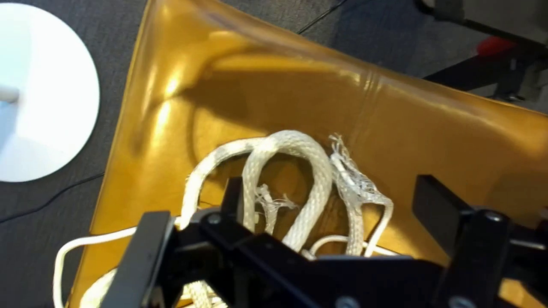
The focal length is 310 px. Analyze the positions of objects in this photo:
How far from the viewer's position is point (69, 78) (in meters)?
1.02

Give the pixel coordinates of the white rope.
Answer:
(322, 171)

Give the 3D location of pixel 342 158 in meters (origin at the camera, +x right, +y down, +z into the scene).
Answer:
(0.067, 0.004, 0.306)

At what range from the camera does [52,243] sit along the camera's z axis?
3.427ft

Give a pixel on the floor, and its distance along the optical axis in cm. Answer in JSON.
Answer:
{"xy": [120, 26], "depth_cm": 102.4}

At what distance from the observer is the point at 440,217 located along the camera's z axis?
13.6 centimetres

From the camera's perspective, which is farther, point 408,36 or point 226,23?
point 408,36

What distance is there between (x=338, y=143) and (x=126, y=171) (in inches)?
8.11

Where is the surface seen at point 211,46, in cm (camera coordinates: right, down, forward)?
(-5.9, -10.4, 30.2)

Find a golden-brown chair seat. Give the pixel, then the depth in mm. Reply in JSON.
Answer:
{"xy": [428, 128], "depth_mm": 305}

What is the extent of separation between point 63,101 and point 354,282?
1.19m

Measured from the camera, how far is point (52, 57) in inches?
39.94

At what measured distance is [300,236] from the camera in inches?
11.49

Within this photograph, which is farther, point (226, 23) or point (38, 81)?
point (38, 81)

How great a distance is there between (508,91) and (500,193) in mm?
117

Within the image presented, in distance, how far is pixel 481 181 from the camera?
11.82 inches

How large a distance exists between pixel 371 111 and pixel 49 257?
118.4 cm

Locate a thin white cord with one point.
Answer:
(98,238)

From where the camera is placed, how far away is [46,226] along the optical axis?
1043 mm

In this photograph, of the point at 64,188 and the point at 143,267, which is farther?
the point at 64,188

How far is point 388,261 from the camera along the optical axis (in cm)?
9.5
